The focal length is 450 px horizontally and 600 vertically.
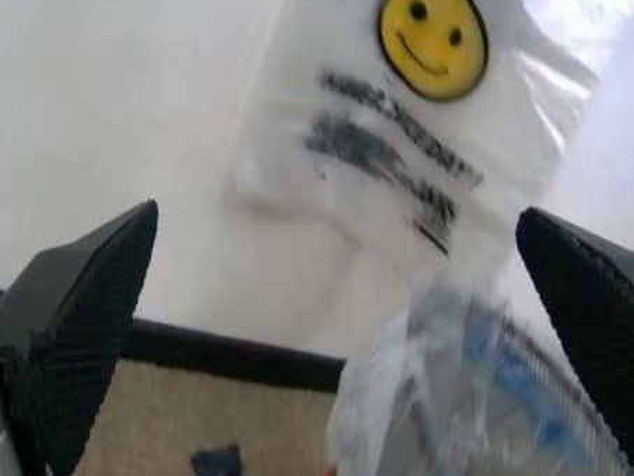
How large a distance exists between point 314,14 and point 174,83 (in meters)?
0.142

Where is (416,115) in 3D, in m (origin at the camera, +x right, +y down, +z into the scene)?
(0.103, -0.096, 0.474)

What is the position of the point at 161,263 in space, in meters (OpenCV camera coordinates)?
(-0.180, 0.022, 0.520)

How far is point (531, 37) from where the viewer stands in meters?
0.404

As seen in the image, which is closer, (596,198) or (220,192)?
(220,192)

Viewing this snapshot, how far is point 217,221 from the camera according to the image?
0.513 m

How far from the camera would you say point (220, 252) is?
1.753ft

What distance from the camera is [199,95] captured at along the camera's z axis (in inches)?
17.36

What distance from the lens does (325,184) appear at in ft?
1.702

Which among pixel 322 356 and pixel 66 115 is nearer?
pixel 66 115

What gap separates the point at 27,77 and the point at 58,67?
0.091 ft

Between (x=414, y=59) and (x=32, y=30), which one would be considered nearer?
(x=32, y=30)

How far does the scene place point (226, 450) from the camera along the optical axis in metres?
0.558

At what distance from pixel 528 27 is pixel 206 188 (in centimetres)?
33.4

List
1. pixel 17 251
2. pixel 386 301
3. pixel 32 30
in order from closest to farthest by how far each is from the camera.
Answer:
pixel 32 30 → pixel 17 251 → pixel 386 301

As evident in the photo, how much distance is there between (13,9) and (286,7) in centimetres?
23.1

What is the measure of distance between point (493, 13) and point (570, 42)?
6.7 cm

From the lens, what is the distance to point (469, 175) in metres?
0.452

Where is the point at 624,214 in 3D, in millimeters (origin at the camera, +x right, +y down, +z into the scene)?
(456, -26, 688)

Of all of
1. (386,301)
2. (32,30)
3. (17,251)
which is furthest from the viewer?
(386,301)

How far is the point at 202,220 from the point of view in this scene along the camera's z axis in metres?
0.507

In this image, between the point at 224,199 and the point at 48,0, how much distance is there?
0.712ft

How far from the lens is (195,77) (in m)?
0.432
